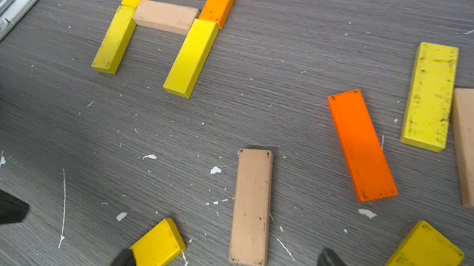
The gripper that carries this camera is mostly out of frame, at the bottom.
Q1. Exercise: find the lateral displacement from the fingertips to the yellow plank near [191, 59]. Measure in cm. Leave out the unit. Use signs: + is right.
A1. -5.0

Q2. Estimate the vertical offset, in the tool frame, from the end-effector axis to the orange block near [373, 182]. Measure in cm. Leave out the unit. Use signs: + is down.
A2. 7.0

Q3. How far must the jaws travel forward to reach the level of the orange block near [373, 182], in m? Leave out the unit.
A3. 0.115

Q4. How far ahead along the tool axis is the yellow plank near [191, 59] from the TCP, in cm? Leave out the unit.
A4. 24.7

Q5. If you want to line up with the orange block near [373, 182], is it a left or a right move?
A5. right

